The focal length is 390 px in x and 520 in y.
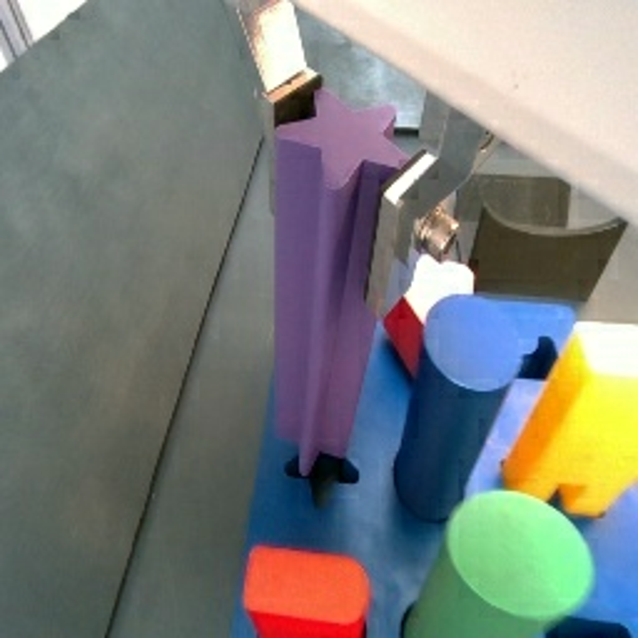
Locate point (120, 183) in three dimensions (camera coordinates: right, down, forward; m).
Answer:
(-0.170, -0.093, 0.347)

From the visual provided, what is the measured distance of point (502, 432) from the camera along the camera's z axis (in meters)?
0.253

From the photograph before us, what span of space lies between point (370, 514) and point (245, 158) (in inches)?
14.87

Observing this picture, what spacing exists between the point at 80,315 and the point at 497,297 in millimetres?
367

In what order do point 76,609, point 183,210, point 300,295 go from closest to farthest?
point 300,295, point 76,609, point 183,210

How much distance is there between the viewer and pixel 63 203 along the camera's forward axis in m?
0.302

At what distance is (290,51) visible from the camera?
0.127m

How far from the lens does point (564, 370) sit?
17.5 centimetres

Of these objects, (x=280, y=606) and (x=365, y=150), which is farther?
(x=280, y=606)

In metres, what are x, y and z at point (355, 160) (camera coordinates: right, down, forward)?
(0.013, -0.036, 0.116)

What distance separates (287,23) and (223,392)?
0.834ft

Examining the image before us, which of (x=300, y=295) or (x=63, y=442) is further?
(x=63, y=442)

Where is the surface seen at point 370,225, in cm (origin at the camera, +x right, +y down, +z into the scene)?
(1.9, -2.3, 12.7)

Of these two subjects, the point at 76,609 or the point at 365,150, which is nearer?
the point at 365,150

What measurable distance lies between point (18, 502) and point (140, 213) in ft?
0.653

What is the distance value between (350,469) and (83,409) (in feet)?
0.612

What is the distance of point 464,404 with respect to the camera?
15.9cm

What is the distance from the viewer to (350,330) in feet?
0.520

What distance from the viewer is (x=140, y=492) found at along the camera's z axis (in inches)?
11.13

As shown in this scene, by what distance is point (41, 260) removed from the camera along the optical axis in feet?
0.911

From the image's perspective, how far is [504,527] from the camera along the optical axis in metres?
0.125

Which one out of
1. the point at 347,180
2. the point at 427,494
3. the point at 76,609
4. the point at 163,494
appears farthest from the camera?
the point at 163,494

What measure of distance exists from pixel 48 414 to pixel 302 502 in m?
0.171
